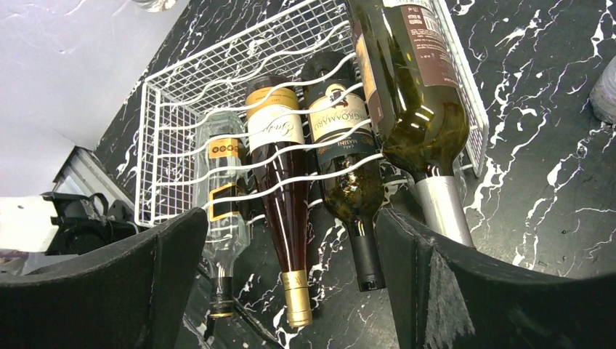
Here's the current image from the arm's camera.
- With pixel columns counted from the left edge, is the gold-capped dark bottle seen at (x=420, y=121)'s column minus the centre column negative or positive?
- positive
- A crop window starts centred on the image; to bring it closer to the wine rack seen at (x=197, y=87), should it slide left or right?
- left
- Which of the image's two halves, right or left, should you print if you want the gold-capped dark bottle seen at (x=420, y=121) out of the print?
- left
